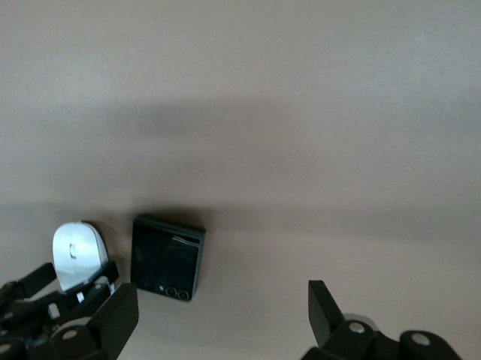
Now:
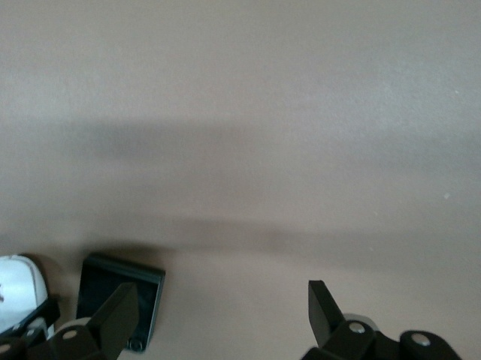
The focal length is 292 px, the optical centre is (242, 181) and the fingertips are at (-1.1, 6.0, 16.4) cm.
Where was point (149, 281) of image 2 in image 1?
[192, 237]
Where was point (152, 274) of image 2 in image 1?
[194, 231]
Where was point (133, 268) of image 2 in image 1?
[176, 226]
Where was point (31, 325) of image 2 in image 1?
[96, 282]
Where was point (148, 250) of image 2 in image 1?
[189, 211]
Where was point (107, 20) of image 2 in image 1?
out of view
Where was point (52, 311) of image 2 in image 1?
[112, 271]
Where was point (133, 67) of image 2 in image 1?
[166, 37]
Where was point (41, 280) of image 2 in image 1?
[102, 243]
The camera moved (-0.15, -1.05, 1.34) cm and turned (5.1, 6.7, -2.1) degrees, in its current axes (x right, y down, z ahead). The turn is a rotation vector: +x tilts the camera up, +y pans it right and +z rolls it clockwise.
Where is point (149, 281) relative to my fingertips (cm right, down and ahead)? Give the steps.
Match in image 1: (192, 237)
Lens distortion: small
Corrected for the turn = (192, 237) rotated by (-5.1, -6.7, 2.1) degrees = (152, 264)
Parallax in y = 264 - 281 = -17 px
Pixels from centre = 264 - 181 = 83 px
Depth = (focal length · move down - pixels from centre · move ahead) / parallax = (292 · (-1.05) - 83 · 1.34) / (-17) = (-306.6 - 111.22) / (-17) = -417.82 / (-17) = 24.6 cm
Right of the camera ≈ -7.9 cm
Down from the camera ≈ 8.6 cm
Offset = (right, down, depth) - fingertips = (-7.9, 8.6, 24.6) - (-1.1, 6.0, 16.4) = (-6.8, 2.6, 8.2) cm
Is that point where the fingertips would close? no
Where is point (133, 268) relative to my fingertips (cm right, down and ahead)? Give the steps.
Match in image 1: (176, 226)
Lens distortion: small
Corrected for the turn = (176, 226) rotated by (-5.1, -6.7, 2.1) degrees = (135, 252)
Parallax in y = 252 - 268 = -16 px
Pixels from centre = 252 - 181 = 71 px
Depth = (focal length · move down - pixels from centre · move ahead) / parallax = (292 · (-1.05) - 71 · 1.34) / (-16) = (-306.6 - 95.14) / (-16) = -401.74 / (-16) = 25.1 cm
Right of the camera = (x - centre x) · depth / focal length = (133 - 242) · 25.1 / 292 = -9.4 cm
Down from the camera = (y - centre y) · depth / focal length = (268 - 181) · 25.1 / 292 = 7.5 cm
Offset = (right, down, depth) - fingertips = (-9.4, 7.5, 25.1) - (-1.1, 6.0, 16.4) = (-8.3, 1.5, 8.7) cm
Is that point where the fingertips would close? no
